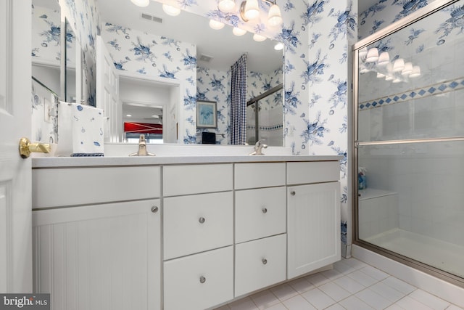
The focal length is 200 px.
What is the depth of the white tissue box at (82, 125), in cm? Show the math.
Endpoints: (79, 103), (79, 156)
Physical size ~ 24.3 cm
Size in pixels = 156 - 103 = 53 px
Distance = focal length * physical size / size in pixels = 200 * 24.3 / 53 = 91.7 cm
